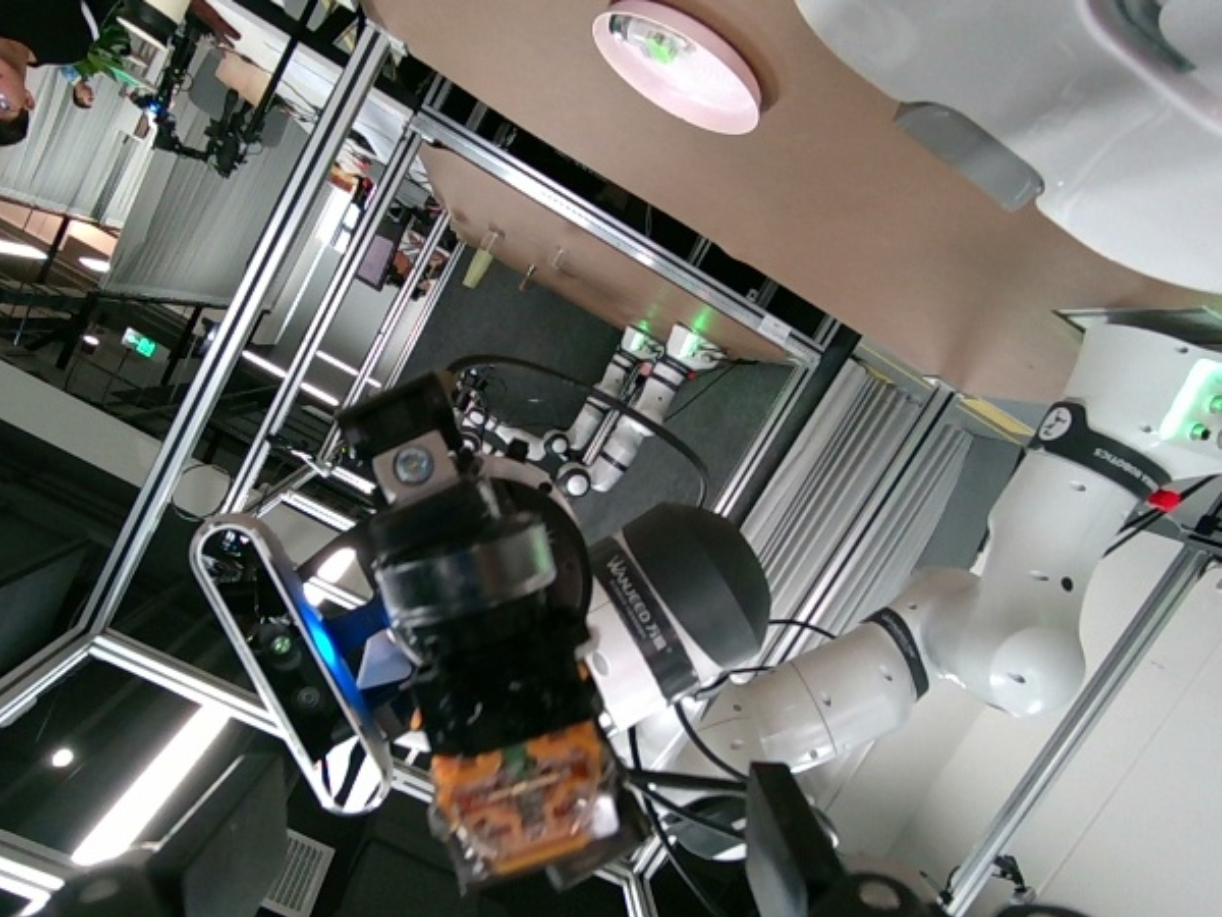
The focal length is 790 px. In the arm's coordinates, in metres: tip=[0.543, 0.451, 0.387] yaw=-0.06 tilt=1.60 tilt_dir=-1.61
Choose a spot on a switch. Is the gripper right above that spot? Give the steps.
Switch: pixel (522, 783)
Going straight down, the gripper lands at: (567, 704)
Error right in the picture: about -0.001 m
Error up in the picture: about 0.008 m (measured in the arm's xy plane; from this camera angle, the point appears below the landing spot)
Picture right, in the arm's axes = (cos(yaw), sin(yaw)) = (cos(-0.06), sin(-0.06)) = (0.998, -0.060)
Picture up, in the arm's axes = (-sin(yaw), cos(yaw)) = (0.060, 0.998)
Move = error right * picture right + error up * picture up = -0.001 * (0.998, -0.060) + 0.008 * (0.060, 0.998) = (-0.001, 0.008) m
Target = tip + move = (0.543, 0.451) + (-0.001, 0.008) = (0.542, 0.459) m
Distance to move = sqrt((-0.001)^2 + 0.008^2) = 0.008 m
Lined up (within 0.02 m)? 0.008 < 0.02, so yes
